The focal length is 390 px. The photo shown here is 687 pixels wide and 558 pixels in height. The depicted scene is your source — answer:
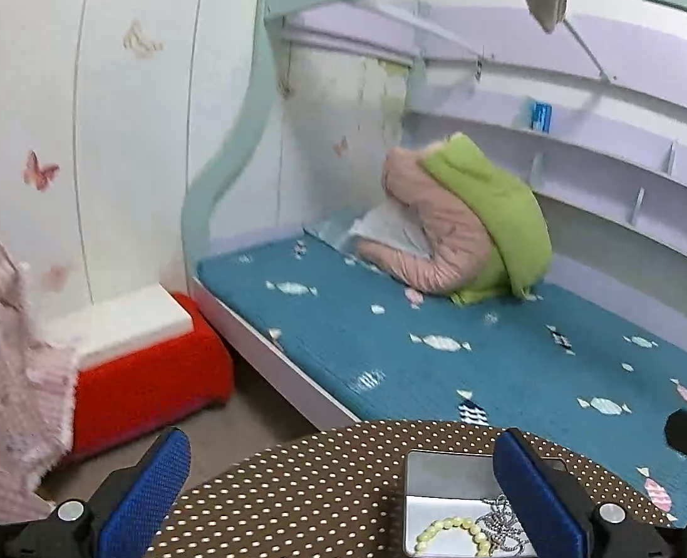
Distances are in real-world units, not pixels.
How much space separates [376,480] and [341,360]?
62.4 centimetres

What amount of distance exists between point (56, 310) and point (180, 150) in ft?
2.27

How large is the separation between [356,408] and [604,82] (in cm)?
155.6

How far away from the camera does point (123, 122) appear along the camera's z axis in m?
1.01

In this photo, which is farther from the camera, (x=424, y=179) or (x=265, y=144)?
(x=265, y=144)

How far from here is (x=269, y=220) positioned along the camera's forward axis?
5.090 feet

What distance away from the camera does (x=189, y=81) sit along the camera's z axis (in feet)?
3.64

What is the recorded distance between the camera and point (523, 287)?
127.6 centimetres

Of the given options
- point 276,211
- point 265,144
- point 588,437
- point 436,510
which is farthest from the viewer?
point 276,211

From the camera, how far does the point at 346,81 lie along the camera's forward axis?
1536 millimetres

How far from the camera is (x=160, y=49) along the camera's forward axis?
992 millimetres

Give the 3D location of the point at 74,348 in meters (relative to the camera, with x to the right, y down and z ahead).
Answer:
(-0.773, 0.177, 0.897)

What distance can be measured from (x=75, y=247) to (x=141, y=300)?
0.988ft

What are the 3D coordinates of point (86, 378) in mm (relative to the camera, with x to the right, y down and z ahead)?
(-711, 254, 864)

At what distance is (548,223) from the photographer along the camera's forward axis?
4.864 ft

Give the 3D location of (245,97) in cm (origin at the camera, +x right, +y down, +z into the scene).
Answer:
(-35.3, -67.3, 127.0)

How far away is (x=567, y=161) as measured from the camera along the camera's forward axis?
4.361 ft

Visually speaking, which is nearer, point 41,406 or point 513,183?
point 41,406

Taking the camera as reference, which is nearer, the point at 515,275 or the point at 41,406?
the point at 41,406

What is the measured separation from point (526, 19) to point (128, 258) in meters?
1.89

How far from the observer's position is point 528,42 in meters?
1.31

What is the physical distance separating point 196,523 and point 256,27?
1.46 m

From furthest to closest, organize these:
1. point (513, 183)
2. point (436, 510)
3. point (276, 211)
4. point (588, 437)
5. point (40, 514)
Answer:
1. point (276, 211)
2. point (513, 183)
3. point (588, 437)
4. point (40, 514)
5. point (436, 510)
